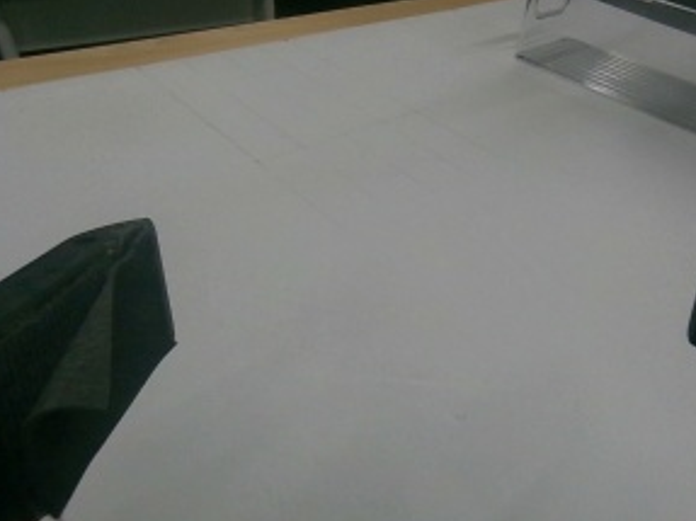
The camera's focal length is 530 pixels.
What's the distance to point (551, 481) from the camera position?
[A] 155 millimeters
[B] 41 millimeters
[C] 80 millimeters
[A]
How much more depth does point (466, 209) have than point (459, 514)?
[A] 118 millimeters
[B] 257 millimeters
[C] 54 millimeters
[A]
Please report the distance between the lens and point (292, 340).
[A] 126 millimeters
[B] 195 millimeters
[B]
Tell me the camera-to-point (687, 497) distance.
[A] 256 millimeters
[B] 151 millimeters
[B]
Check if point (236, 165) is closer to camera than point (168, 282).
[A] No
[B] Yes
[A]
